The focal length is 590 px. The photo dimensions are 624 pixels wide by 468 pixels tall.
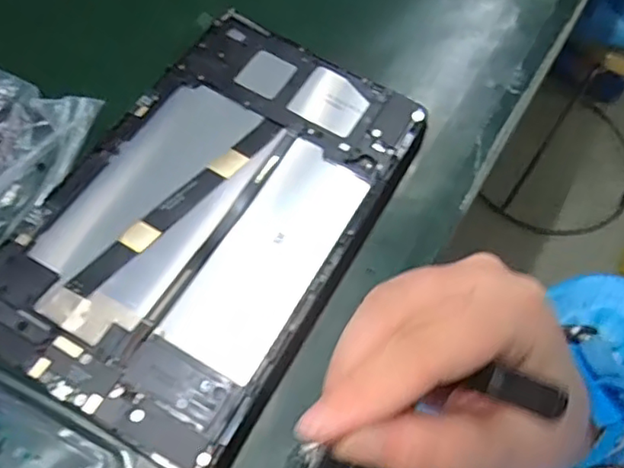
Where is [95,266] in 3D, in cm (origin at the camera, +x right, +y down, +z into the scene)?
(-10.9, 1.6, 30.8)

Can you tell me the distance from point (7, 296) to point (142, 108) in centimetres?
12.5

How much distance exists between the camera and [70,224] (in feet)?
1.046

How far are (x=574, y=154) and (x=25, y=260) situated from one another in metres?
1.199

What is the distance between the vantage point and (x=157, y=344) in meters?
0.291

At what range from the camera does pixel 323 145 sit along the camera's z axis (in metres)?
0.346

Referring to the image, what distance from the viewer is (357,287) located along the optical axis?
33.9 cm

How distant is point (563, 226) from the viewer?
118.4 centimetres

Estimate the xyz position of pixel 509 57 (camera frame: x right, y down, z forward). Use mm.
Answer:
(143, -128, 411)

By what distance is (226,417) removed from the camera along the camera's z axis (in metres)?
0.279

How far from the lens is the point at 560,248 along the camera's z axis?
1171 millimetres

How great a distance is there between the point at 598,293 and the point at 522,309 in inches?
5.27

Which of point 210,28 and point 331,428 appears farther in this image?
point 210,28

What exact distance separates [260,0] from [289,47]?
0.594 metres

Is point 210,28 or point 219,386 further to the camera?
point 210,28

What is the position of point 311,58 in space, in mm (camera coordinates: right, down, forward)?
(0, -112, 368)

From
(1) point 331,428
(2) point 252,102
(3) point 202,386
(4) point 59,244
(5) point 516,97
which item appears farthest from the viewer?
(5) point 516,97

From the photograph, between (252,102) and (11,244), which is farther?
(252,102)

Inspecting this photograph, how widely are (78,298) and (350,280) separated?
5.60 inches

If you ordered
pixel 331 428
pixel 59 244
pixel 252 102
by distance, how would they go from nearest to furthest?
pixel 331 428 → pixel 59 244 → pixel 252 102

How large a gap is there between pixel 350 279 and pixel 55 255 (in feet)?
0.513

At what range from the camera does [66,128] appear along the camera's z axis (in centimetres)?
34.7

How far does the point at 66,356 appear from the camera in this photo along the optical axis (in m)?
0.286
